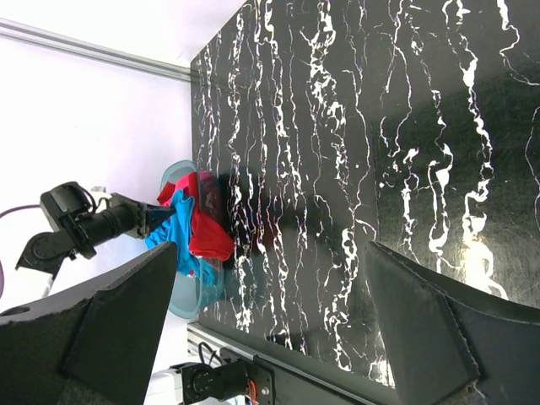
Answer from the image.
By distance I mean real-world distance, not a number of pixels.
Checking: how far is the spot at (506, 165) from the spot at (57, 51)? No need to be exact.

approx. 94cm

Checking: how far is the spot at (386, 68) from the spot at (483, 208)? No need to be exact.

approx. 21cm

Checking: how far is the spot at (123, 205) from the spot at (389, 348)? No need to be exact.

approx. 63cm

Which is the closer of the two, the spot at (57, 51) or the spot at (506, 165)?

the spot at (506, 165)

